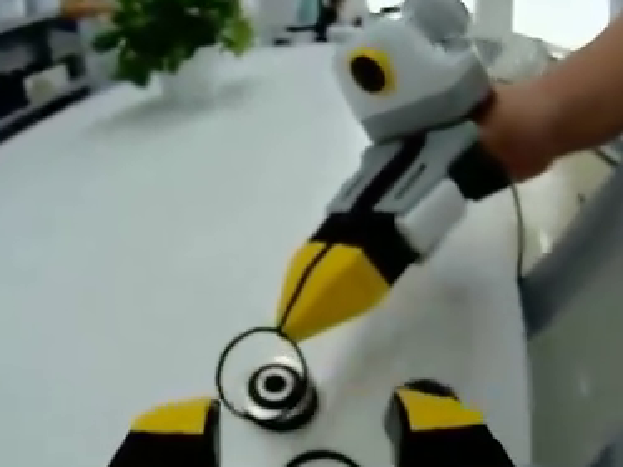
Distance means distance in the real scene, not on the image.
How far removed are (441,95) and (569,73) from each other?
0.365 ft

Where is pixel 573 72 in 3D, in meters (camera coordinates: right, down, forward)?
(0.171, -0.104, 0.164)

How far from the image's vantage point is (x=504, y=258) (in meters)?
0.28

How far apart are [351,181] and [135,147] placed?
0.47 meters

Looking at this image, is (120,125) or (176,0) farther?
(120,125)

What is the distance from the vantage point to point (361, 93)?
0.19 m

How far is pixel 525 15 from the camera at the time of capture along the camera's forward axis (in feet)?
11.70

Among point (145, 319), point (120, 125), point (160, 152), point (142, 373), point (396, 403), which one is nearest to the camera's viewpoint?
point (396, 403)

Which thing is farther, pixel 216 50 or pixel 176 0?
pixel 216 50

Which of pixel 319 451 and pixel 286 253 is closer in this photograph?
pixel 319 451

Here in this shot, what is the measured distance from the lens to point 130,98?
0.86 m

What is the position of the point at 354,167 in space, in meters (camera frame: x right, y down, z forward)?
(0.053, -0.082, 0.428)

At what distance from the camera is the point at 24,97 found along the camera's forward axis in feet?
4.96

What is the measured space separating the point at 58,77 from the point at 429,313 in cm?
259.8

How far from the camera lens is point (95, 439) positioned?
156mm

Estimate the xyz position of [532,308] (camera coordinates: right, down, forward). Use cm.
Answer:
(18.4, 6.1, 24.8)

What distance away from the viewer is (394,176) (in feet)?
0.63

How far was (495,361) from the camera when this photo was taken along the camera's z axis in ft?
0.66

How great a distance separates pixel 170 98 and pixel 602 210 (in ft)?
2.67

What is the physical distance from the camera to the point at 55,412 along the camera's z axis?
0.17 meters

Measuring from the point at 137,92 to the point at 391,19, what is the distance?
1024 mm

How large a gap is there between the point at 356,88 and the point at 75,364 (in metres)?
0.26

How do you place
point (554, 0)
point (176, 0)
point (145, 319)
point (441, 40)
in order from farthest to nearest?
1. point (554, 0)
2. point (176, 0)
3. point (145, 319)
4. point (441, 40)
